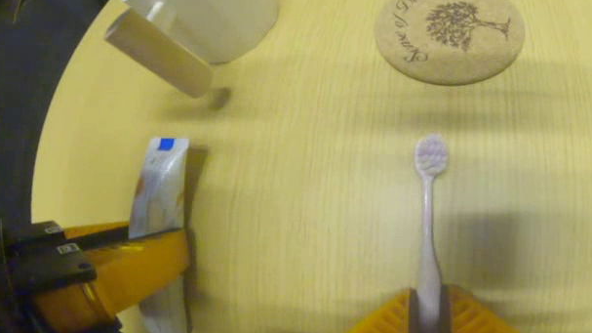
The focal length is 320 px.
The surface at <285, 168> and the surface at <211, 279> are 9.7cm apart.
Straight-line distance, the surface at <336, 262> to the surface at <388, 257>: 2.7cm.
The 3D distance between the surface at <556, 302> and the surface at <259, 312> comes to 16.4cm.
The camera is separated from the surface at <388, 257> by 14.2cm.
